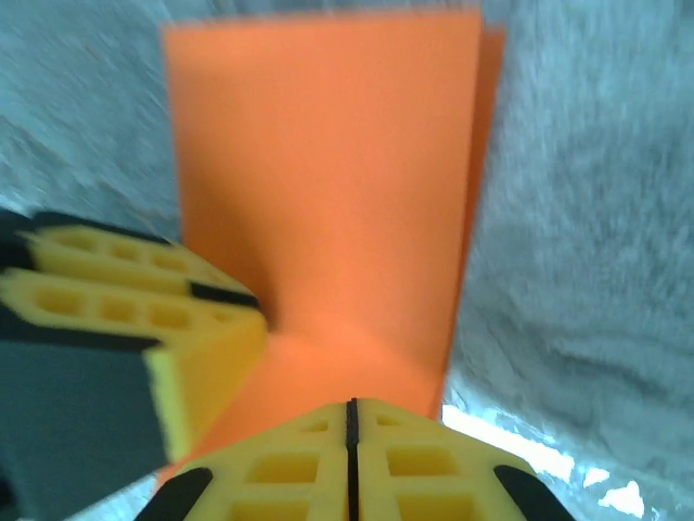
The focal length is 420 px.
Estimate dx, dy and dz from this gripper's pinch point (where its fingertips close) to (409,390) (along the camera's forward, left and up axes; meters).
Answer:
(0.020, -0.015, 0.001)

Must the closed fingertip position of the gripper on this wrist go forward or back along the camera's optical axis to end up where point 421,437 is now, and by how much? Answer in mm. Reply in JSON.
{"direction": "back", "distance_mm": 21}

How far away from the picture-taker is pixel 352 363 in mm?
121

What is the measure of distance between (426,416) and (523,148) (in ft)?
0.232

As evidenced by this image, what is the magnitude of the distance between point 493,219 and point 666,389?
48mm

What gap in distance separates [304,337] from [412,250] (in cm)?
4.5

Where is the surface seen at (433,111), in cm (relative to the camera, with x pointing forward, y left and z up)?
(9.6, -1.9, 3.4)

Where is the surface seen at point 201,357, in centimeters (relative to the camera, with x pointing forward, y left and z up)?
(10.2, 3.6, -2.3)

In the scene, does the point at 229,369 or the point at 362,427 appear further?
the point at 229,369

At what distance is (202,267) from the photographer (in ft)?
0.437

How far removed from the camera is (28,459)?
9.1cm

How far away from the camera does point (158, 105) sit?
0.480 ft

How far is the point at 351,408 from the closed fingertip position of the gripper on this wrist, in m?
0.010

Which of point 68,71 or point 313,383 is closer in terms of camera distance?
point 313,383

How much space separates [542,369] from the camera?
0.095 metres

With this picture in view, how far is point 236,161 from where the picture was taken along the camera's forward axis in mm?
125

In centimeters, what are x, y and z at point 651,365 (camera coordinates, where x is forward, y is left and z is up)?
(8.4, -6.1, -2.1)

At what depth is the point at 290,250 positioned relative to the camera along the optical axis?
12.4 cm

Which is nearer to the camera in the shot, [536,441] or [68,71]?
[536,441]

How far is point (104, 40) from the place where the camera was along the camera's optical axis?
155 millimetres

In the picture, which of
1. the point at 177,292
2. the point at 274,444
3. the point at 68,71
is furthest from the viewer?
the point at 68,71

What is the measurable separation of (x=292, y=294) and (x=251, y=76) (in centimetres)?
6.3

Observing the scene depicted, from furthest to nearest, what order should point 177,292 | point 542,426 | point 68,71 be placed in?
1. point 68,71
2. point 177,292
3. point 542,426

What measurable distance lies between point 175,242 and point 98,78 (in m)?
0.077

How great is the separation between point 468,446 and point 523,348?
0.036m

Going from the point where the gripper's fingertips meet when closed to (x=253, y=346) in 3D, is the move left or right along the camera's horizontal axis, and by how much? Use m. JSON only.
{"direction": "left", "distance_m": 0.029}

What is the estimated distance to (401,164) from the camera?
0.102 meters
